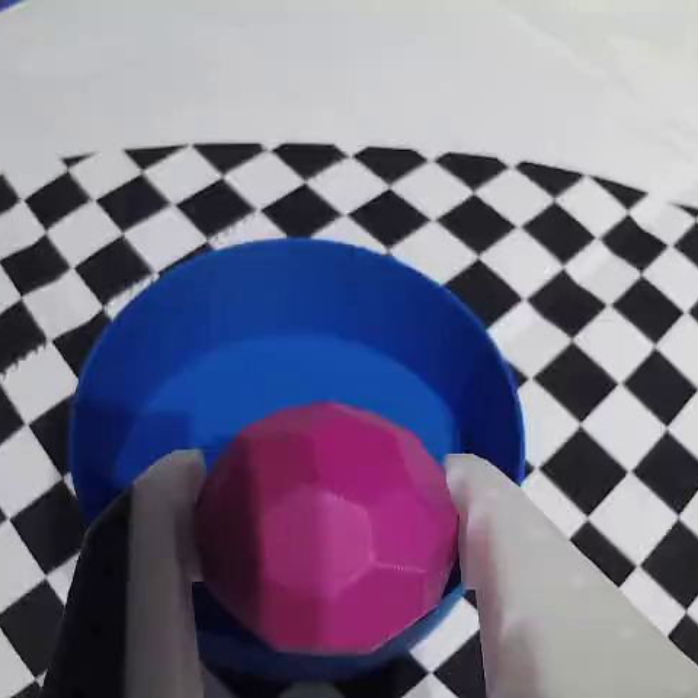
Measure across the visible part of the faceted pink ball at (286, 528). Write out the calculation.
Real size ≈ 3.6 cm
Edges: (195, 528), (455, 528)
Size in pixels = 455 - 195 = 260 px
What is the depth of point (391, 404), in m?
0.22
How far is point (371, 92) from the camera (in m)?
0.29
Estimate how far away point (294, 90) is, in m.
0.29
